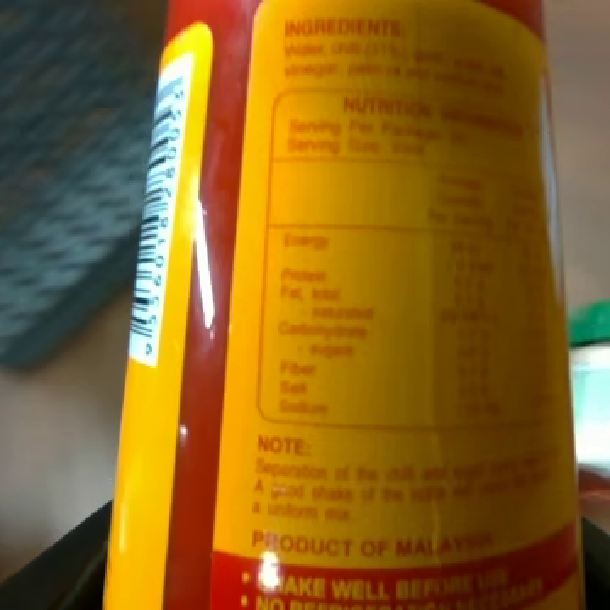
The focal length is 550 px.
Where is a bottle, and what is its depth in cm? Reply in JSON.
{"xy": [348, 466], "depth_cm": 5.4}
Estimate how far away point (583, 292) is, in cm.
33.7
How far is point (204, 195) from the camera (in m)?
0.062
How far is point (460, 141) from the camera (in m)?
0.061
